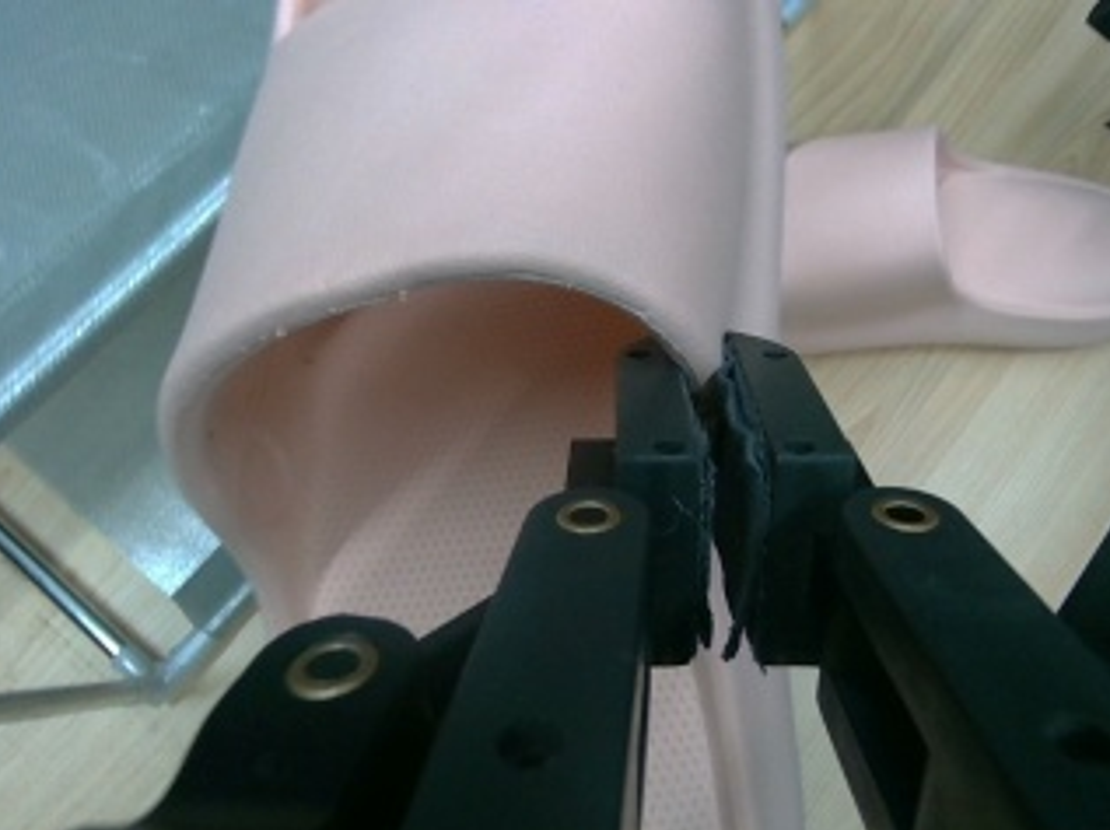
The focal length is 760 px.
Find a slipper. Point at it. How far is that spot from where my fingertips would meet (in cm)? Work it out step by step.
Where the fingertips would meet: pixel (681, 387), depth ≈ 10.8 cm
Slipper: pixel (933, 250), depth ≈ 31.0 cm
Ahead = object depth - fingertip depth = 31.0 - 10.8 = 20.2 cm
Right of the fingertips ≈ 11.2 cm
Down from the fingertips ≈ -6.5 cm
Distance = √(ahead² + right² + down²) = √(20.2² + 11.2² + (-6.5)²) = 24.0 cm
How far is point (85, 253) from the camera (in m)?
0.178
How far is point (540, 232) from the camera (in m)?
0.102
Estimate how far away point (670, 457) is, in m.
0.086
